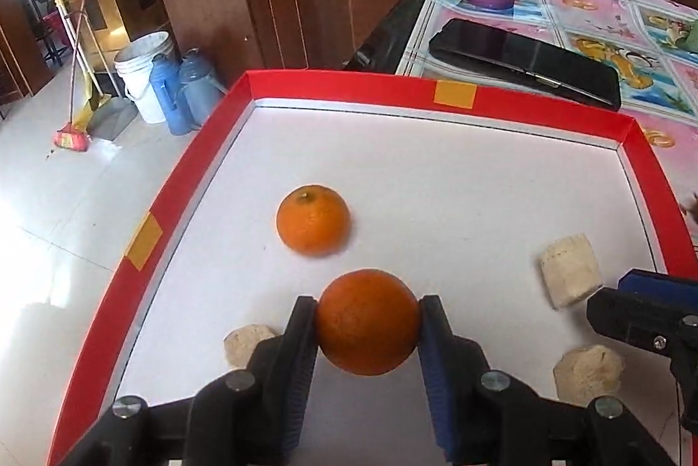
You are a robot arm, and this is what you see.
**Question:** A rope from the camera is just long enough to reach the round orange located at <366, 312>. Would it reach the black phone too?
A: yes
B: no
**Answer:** B

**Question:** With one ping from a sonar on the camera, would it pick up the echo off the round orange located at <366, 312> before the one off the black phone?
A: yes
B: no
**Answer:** A

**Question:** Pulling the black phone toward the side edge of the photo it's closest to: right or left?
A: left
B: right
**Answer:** B

